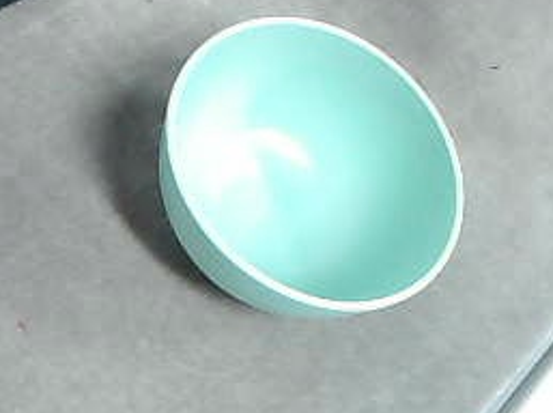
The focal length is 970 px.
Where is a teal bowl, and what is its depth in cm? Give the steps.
Location: (308, 166)
Edges: (160, 166), (459, 166)
Span in pixels = 459 - 160 = 299 px
Physical span ≈ 11.7 cm
Depth = focal length · physical span / span in pixels = 970 · 11.7 / 299 = 38.0 cm
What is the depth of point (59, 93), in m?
0.393
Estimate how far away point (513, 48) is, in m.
0.500
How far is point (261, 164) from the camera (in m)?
0.417
